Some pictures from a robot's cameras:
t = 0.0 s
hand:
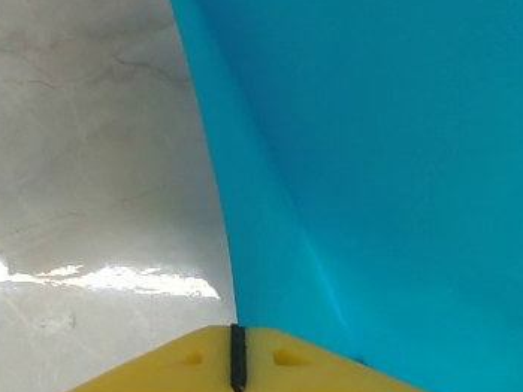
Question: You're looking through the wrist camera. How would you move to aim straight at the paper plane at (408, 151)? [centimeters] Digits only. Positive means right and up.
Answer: [3.9, 1.1]

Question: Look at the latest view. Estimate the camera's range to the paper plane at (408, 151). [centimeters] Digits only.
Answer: 13.3

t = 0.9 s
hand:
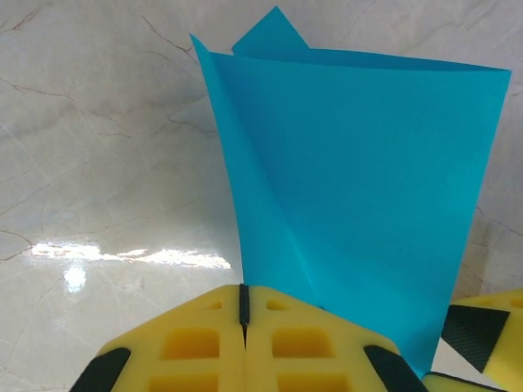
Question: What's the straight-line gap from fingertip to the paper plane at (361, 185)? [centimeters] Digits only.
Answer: 6.7

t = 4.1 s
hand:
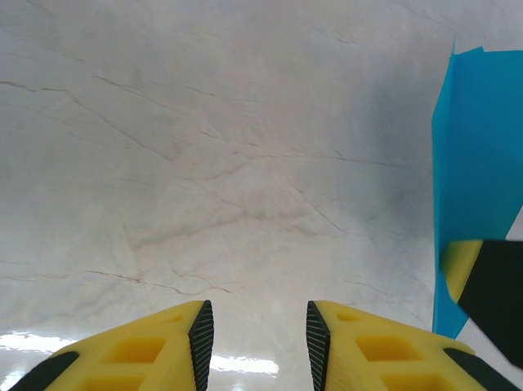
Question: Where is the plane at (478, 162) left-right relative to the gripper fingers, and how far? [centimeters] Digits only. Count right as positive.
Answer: 12.8

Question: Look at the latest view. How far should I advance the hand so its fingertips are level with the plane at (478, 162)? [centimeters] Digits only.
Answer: 10.6

